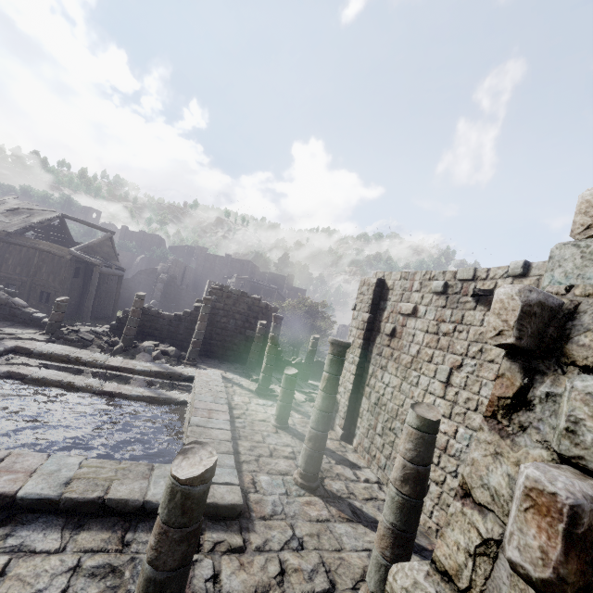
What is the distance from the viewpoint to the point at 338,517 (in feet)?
22.9

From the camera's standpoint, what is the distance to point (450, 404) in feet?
25.5

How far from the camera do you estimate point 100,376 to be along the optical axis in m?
12.8

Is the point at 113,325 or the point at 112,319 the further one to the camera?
the point at 112,319

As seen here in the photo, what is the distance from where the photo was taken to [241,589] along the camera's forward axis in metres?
4.58

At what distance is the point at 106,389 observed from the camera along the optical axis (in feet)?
37.5

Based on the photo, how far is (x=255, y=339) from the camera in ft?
58.9

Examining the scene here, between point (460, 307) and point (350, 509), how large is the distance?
6034 millimetres

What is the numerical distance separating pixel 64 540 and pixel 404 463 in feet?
17.9

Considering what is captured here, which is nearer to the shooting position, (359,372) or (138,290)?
(359,372)

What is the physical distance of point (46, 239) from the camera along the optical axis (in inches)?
1206

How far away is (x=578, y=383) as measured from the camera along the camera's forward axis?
4.27 feet

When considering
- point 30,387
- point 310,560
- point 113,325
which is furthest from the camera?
point 113,325

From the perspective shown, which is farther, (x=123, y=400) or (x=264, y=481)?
(x=123, y=400)

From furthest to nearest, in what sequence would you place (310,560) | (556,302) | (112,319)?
1. (112,319)
2. (310,560)
3. (556,302)

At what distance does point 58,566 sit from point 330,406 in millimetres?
5759

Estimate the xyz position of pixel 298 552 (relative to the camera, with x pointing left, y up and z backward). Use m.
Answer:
(-0.04, -4.80, -5.56)

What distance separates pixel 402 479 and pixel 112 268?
28478mm

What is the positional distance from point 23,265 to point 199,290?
37.1m

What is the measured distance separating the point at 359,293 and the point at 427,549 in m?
8.38

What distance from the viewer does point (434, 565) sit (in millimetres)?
1627

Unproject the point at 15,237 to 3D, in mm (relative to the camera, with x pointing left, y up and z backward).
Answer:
(21962, 4595, -23156)

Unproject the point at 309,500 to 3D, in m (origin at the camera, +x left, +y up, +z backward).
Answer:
(-0.33, -5.03, -7.29)
